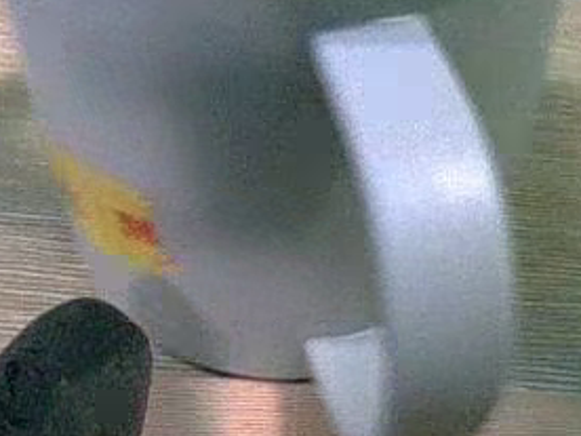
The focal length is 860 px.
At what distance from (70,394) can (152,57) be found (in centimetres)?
3.7

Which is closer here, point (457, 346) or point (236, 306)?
point (457, 346)

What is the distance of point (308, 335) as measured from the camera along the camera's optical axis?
0.423ft

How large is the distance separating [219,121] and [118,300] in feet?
0.17

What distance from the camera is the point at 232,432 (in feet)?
0.45

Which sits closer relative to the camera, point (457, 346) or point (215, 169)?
point (457, 346)

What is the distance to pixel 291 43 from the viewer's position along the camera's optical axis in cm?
8.9

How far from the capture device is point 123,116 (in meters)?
0.10

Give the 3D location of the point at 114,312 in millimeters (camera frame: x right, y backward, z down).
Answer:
(-20, -99, 11)

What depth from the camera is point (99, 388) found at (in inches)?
3.37

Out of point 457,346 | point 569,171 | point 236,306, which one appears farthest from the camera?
point 569,171

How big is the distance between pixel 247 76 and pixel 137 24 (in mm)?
12

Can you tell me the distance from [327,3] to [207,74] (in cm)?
1.6

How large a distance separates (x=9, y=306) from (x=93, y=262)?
0.03 meters

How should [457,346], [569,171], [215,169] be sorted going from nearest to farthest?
[457,346] < [215,169] < [569,171]

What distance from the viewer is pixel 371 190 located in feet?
0.25

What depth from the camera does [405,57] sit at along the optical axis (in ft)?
0.28

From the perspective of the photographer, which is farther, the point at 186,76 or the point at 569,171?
the point at 569,171

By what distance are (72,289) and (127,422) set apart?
0.07 metres

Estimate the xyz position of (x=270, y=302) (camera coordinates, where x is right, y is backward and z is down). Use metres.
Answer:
(-0.003, -0.124, 0.012)

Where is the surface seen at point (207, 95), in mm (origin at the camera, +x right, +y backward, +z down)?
(-9, -96, -13)

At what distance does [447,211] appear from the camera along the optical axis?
7.6 centimetres

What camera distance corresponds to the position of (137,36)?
0.09 m
